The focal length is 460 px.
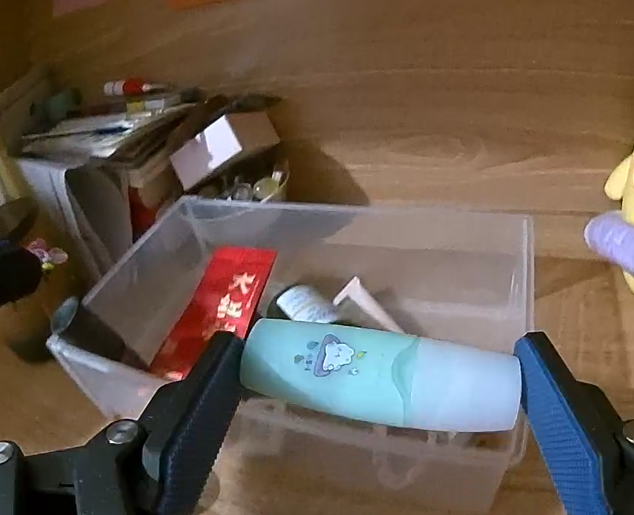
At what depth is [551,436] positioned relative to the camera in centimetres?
8.3

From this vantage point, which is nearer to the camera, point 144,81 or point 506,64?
point 506,64

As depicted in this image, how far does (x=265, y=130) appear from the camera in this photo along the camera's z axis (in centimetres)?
39.9

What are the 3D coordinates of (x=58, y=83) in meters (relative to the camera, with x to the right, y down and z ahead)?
(-0.333, -0.208, 0.479)

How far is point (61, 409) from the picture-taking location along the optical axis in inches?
11.76

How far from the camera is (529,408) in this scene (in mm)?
96

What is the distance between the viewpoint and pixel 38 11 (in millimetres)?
425

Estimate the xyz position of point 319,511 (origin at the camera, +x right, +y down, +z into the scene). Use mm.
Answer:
(-3, 134, 214)

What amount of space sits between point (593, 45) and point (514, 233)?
16.6 cm

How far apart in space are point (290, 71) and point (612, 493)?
386 mm

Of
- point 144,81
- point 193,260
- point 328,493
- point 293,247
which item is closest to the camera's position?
point 328,493

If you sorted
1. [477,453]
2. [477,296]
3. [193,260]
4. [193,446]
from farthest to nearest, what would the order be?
[193,260], [477,296], [477,453], [193,446]

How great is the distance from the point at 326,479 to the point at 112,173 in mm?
295

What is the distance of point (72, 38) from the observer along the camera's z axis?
433 mm

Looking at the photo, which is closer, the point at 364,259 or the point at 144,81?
the point at 364,259

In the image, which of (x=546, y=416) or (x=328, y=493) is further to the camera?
(x=328, y=493)

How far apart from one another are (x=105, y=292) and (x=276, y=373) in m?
0.21

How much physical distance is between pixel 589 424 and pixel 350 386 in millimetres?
55

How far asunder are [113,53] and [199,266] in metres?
0.27

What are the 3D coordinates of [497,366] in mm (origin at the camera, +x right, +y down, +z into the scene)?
(43, 27, 103)

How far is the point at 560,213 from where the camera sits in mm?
362

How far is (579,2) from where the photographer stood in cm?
25.3

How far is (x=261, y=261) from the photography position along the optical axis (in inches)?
12.35
